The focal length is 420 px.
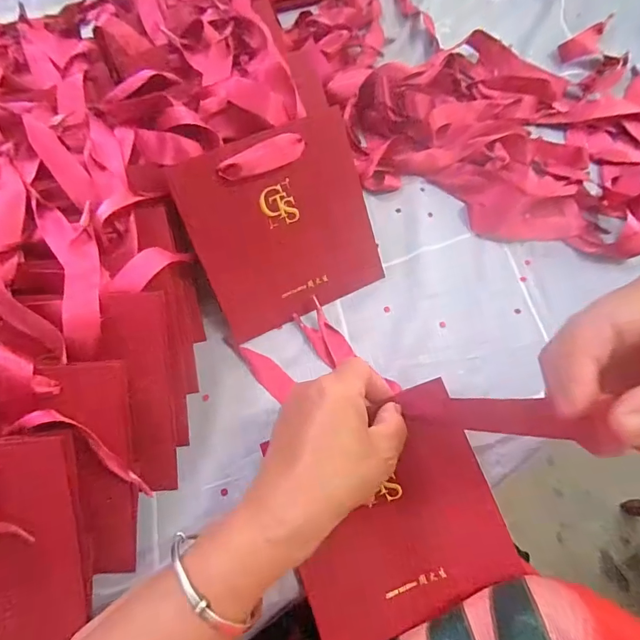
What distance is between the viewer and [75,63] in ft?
1.209

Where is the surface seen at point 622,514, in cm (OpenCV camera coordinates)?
(80.9, 52.4, 113.0)

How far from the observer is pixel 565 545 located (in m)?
1.117

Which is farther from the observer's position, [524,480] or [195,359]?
[524,480]

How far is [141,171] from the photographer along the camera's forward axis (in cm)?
31.2

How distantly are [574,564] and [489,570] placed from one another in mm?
1120

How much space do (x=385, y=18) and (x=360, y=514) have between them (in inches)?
21.93

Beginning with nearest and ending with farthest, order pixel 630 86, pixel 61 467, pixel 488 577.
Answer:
pixel 61 467 → pixel 488 577 → pixel 630 86

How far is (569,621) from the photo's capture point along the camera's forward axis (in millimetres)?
220

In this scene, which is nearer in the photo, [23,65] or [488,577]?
[488,577]

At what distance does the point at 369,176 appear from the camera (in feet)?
1.329

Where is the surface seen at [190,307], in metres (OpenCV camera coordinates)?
(-0.101, -0.009, 0.319)

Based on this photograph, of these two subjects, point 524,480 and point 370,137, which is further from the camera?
point 524,480

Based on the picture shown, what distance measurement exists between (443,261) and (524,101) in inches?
7.82

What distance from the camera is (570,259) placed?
1.256ft

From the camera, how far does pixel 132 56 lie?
34.7 centimetres

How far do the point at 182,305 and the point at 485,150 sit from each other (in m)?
0.318

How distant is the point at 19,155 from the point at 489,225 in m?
0.389

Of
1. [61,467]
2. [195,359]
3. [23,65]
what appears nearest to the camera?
[61,467]

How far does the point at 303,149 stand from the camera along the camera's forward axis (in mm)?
312

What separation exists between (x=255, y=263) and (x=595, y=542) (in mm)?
1286

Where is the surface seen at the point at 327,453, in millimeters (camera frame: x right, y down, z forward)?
(3, 72, 222)

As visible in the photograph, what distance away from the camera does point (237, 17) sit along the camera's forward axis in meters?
0.358
